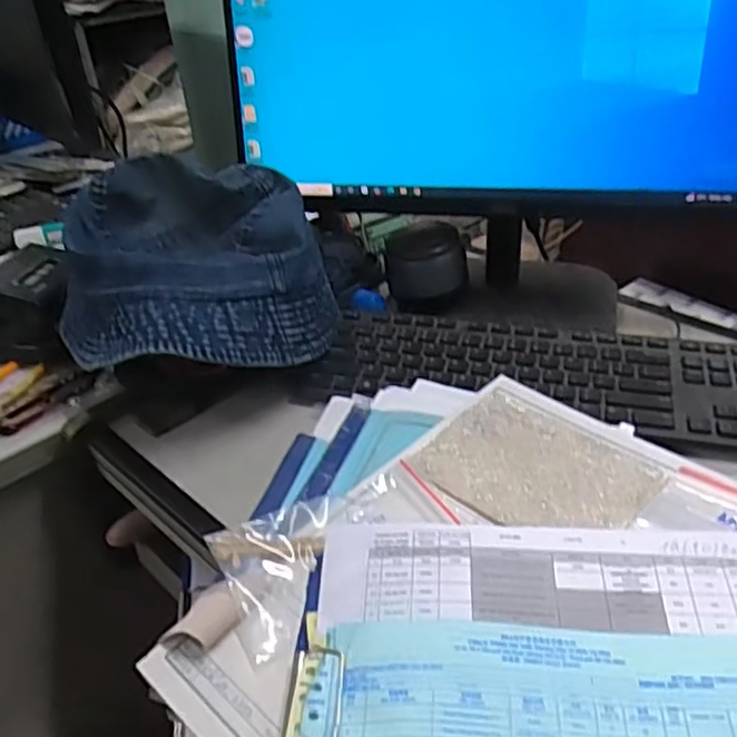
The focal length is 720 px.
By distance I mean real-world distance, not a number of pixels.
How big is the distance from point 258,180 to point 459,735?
1.545 ft

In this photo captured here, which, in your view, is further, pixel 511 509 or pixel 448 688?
pixel 511 509

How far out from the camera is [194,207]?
62.0 cm

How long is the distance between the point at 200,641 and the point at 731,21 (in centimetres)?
55.5

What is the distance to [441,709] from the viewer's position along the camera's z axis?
30.7 cm

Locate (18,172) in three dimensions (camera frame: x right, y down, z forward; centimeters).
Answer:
(-52.3, -29.3, 107.2)

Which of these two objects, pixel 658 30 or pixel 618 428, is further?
pixel 658 30

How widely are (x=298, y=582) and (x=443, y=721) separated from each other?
0.111 metres

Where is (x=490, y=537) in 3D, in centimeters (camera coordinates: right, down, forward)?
(6.3, 8.7, 37.1)

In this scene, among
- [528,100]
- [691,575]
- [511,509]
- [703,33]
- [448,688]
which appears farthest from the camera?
[528,100]

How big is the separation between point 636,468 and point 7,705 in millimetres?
606

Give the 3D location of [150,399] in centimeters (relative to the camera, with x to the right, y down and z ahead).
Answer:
(-17.5, 2.5, 57.7)

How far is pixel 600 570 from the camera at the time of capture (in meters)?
0.353

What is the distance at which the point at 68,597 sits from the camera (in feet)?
2.226

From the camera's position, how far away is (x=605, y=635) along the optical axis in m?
0.330

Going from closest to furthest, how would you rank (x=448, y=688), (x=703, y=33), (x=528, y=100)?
(x=448, y=688)
(x=703, y=33)
(x=528, y=100)

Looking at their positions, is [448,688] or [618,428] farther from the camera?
[618,428]

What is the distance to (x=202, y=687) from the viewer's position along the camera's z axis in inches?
13.51

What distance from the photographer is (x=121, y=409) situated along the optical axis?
579 millimetres

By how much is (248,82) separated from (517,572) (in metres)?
0.491

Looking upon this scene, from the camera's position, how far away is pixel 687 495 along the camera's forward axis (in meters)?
0.426

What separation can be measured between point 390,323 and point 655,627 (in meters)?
0.365

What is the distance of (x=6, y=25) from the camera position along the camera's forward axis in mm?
1249
